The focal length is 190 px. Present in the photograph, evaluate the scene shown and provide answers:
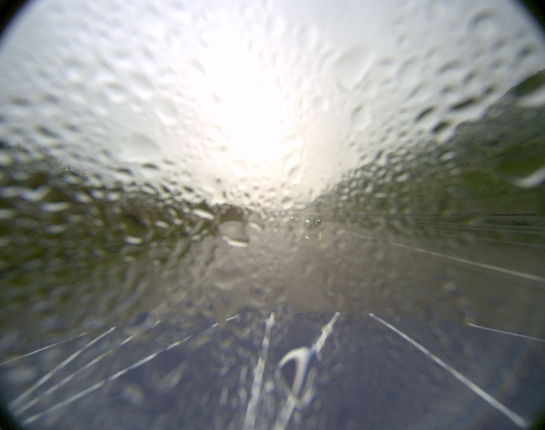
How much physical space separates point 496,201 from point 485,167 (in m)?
26.3

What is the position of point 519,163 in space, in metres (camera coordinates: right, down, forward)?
(49.33, -10.73, 38.38)

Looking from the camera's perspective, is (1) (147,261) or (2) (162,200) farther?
(2) (162,200)

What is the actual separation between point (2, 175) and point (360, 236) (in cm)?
2076

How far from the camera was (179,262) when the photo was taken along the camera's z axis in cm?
730

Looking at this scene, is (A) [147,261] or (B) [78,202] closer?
(A) [147,261]

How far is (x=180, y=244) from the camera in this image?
40.4 feet

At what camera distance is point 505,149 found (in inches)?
1820

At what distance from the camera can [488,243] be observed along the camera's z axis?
30.5ft

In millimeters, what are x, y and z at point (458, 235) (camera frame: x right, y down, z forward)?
(10655, 1065, 11025)

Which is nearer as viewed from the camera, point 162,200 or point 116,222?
point 116,222

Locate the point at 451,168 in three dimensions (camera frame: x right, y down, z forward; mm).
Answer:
(58540, -16121, 63137)

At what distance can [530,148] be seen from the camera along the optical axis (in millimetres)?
41100

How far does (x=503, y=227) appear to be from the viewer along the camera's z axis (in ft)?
33.5

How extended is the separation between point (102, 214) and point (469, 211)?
49.1 m

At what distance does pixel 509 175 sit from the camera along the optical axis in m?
34.3

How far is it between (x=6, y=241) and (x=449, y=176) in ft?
266

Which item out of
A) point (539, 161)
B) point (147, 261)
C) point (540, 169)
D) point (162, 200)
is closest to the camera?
point (147, 261)

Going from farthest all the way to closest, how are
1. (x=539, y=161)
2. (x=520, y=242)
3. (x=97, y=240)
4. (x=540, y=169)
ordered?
1. (x=539, y=161)
2. (x=540, y=169)
3. (x=97, y=240)
4. (x=520, y=242)

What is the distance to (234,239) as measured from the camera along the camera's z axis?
13727 mm

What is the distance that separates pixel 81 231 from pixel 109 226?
1857mm

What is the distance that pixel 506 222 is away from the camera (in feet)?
28.6

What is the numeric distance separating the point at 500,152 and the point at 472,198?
2781 centimetres
